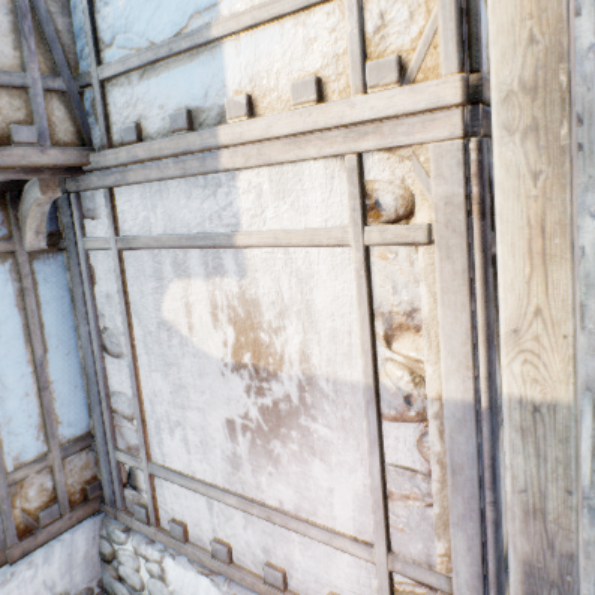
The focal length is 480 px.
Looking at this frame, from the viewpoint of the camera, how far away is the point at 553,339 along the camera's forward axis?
1931 millimetres

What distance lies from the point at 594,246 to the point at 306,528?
322cm

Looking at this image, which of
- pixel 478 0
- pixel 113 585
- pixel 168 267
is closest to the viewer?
pixel 478 0

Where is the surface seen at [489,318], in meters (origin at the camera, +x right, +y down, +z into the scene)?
(0.86, 0.08, 2.26)

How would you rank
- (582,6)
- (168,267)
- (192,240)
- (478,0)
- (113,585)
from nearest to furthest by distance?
(478,0), (192,240), (168,267), (582,6), (113,585)

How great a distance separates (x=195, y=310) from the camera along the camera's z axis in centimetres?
323

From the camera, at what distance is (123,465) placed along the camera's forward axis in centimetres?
412

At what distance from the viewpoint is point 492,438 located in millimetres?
2353

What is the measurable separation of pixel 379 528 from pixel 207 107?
2.59m

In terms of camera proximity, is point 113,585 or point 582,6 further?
point 113,585

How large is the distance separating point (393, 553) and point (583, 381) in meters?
2.67

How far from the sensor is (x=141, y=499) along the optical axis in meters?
4.09

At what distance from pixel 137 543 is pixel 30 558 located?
83cm

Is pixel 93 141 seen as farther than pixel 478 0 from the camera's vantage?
Yes

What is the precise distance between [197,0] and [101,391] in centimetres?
306

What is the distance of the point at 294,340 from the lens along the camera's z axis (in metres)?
2.84

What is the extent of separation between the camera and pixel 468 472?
7.98ft

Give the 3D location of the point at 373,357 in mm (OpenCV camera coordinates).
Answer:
(385, 296, 2558)

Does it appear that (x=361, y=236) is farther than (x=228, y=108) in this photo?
No

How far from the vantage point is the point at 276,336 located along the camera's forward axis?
2.91 metres

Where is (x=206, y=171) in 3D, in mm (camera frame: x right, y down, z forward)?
(-564, -775, 2828)

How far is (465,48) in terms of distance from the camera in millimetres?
2005

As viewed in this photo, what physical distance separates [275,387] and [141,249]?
53.3 inches
